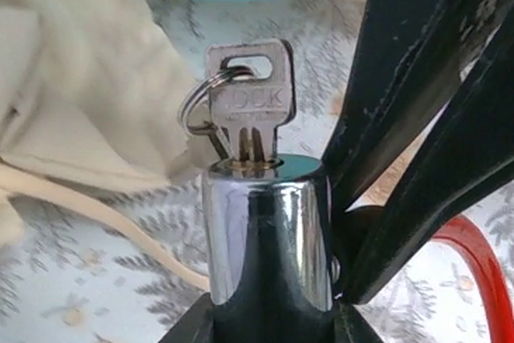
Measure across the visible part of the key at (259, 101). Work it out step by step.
Real size ≈ 1.6 cm
Opposite edges: (211, 106), (294, 99)
Size in pixels = √((294 - 211)² + (106 - 99)²) = 83 px
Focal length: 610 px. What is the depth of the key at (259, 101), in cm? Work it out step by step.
Depth = focal length × real size / size in pixels = 610 × 1.6 / 83 = 11.8 cm
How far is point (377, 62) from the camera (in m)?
0.10
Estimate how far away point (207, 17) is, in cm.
40.3
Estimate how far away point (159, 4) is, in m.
0.40
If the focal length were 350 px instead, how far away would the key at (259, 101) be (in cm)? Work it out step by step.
Depth = focal length × real size / size in pixels = 350 × 1.6 / 83 = 6.7 cm
